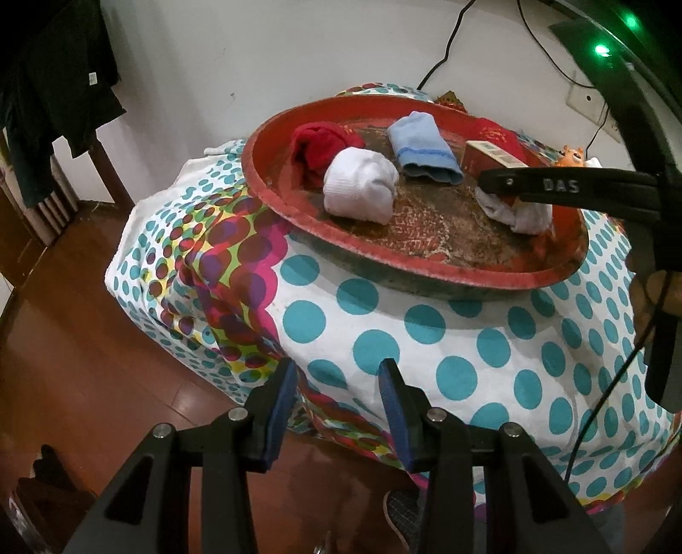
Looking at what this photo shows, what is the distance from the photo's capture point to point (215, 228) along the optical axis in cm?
18.2

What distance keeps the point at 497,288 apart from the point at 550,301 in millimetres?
92

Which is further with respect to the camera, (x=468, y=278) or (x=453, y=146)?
(x=453, y=146)

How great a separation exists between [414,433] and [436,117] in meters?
0.375

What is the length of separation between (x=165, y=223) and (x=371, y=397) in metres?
0.399

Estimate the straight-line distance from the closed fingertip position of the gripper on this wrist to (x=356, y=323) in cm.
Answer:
2.4

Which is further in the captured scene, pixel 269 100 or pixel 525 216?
pixel 269 100

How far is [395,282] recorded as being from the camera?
15.1 centimetres

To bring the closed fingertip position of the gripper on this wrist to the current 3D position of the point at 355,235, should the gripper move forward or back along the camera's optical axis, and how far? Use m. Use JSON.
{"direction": "forward", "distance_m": 0.043}

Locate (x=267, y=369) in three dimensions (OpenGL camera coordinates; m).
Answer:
(-0.070, -0.077, -0.251)

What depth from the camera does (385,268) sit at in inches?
6.09

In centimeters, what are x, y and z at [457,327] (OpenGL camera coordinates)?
(6.8, -1.9, -13.7)

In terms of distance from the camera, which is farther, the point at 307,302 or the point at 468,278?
the point at 307,302

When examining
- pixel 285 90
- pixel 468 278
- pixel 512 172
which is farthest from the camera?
pixel 285 90

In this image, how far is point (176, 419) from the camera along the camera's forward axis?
632 mm

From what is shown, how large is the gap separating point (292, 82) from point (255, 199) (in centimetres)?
44.5

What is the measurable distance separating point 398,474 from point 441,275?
679 millimetres

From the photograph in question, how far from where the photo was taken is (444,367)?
12.5 centimetres

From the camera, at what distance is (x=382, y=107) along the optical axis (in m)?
0.287

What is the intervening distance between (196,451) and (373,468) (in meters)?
0.676

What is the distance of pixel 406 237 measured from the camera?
0.569ft

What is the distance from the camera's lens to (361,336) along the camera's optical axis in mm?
135

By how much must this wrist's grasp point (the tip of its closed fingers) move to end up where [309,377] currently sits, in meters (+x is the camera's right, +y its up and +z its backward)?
(-0.015, -0.013, -0.014)

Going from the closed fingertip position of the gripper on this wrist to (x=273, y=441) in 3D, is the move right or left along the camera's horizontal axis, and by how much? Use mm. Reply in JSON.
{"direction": "left", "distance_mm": 20}

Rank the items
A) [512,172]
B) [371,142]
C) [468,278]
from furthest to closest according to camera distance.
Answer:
[371,142], [512,172], [468,278]

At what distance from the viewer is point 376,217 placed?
0.162m

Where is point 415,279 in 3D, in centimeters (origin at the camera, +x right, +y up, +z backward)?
(4.7, 0.9, -15.1)
